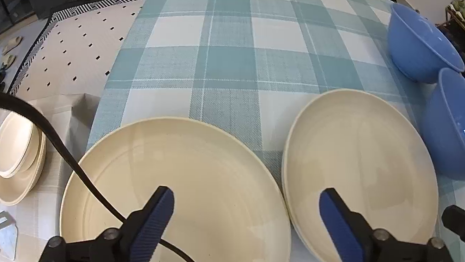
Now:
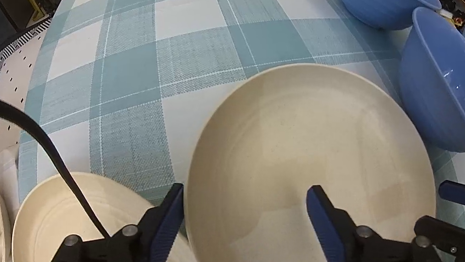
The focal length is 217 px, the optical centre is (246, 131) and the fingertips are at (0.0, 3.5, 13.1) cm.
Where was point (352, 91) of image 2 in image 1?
[390, 120]
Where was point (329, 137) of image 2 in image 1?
[370, 145]
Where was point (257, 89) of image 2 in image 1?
[328, 101]
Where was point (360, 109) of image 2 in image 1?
[393, 133]
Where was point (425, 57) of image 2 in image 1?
[443, 106]
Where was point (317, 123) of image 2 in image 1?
[364, 134]
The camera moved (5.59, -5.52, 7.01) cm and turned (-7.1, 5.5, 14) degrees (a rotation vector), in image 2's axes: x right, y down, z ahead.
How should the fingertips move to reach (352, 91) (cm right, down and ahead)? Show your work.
Match in image 1: (390, 120)
Lens distortion: too large to triangulate
Depth ≈ 18.5 cm
Right of the camera ≈ 10.1 cm
Down from the camera ≈ -3.8 cm
From the fingertips = (right, down, depth) - fingertips = (10.1, -3.8, 18.5) - (0.0, 3.5, 13.1) = (10.1, -7.3, 5.4) cm
Between the fingers? no
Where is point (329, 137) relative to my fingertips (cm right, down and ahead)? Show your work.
Match in image 1: (370, 145)
Lens distortion: too large to triangulate
Depth ≈ 18.6 cm
Right of the camera ≈ 7.5 cm
Down from the camera ≈ 0.5 cm
From the fingertips = (right, down, depth) - fingertips = (7.5, 0.5, 18.6) - (0.0, 3.5, 13.1) = (7.5, -3.0, 5.5) cm
Between the fingers? no
